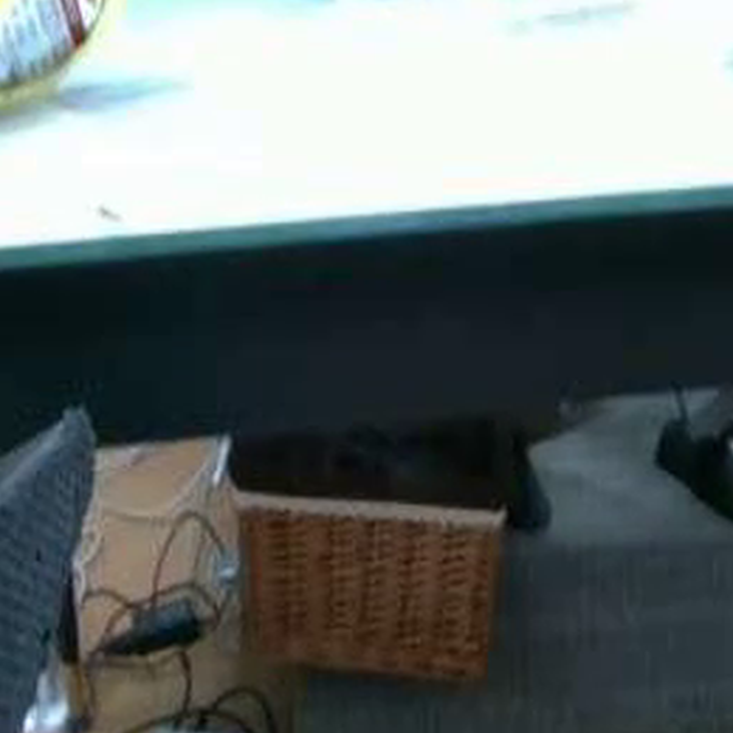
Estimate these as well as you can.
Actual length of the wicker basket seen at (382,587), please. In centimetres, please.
29.1 cm.
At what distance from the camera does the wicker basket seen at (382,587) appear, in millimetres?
1046 mm.
